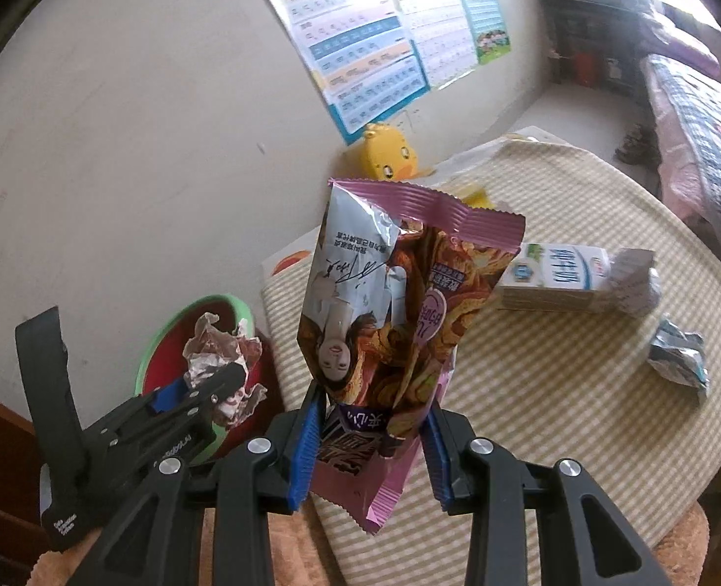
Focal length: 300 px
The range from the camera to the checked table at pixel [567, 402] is 19cm.
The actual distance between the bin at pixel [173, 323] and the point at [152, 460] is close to 39cm.
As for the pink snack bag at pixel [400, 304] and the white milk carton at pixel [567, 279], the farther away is the white milk carton.
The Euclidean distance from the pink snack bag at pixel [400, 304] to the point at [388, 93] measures 84cm.
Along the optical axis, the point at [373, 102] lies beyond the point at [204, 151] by 21cm.
